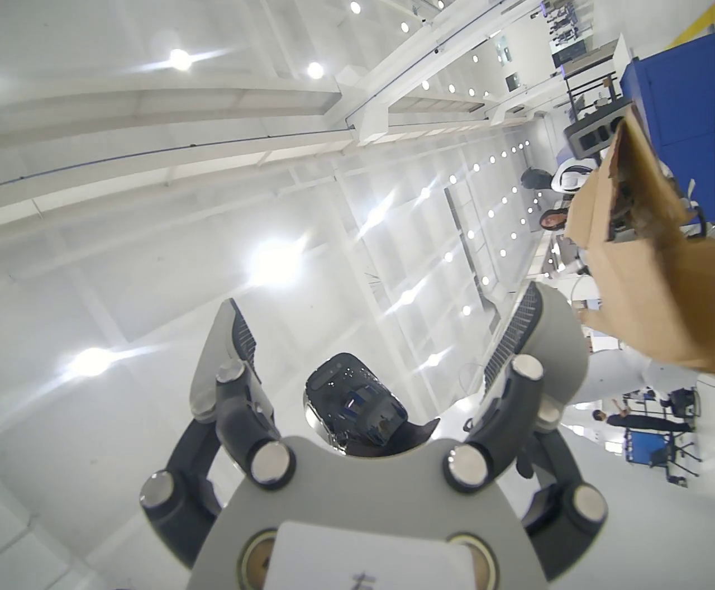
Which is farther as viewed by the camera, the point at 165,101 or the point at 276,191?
the point at 276,191

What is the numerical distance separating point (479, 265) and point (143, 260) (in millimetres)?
6233

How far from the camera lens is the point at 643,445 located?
2.766 meters

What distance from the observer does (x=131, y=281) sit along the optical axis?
2970mm

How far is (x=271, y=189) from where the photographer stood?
13.051 ft

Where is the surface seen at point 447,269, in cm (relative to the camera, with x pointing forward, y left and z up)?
(567.0, -179.4, 31.3)

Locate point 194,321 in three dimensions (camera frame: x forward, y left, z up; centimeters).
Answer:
(325.1, 208.9, -46.8)

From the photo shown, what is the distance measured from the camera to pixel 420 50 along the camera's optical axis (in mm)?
4058

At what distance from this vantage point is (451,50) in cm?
400.7

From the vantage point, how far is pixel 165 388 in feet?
9.801

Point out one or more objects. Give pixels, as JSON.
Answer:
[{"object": "carton", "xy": [630, 246]}]

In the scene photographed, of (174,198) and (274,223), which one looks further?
(274,223)

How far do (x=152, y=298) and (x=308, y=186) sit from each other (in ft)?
8.859

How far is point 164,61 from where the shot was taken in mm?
2837

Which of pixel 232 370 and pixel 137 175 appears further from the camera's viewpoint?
pixel 137 175

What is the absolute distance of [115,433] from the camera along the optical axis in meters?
2.663

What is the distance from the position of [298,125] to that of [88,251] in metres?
3.333

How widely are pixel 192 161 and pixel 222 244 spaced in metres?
1.049
